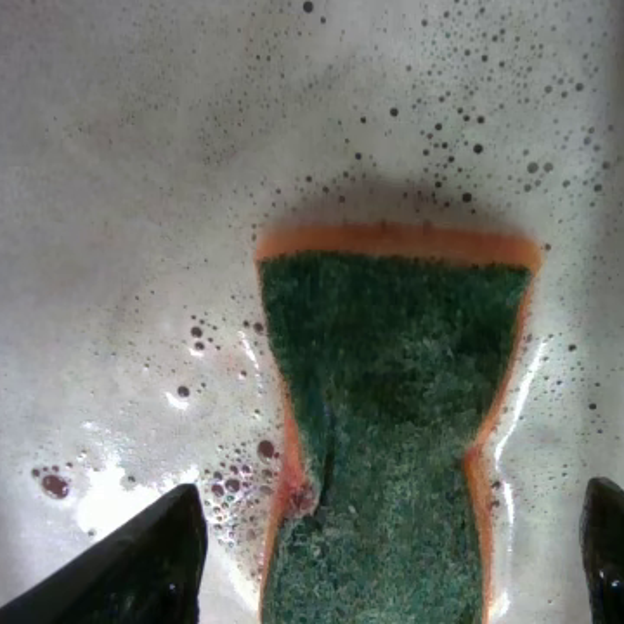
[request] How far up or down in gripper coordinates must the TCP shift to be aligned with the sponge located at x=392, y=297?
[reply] 2.8 centimeters up
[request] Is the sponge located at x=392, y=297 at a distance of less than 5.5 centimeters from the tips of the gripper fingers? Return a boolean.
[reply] true
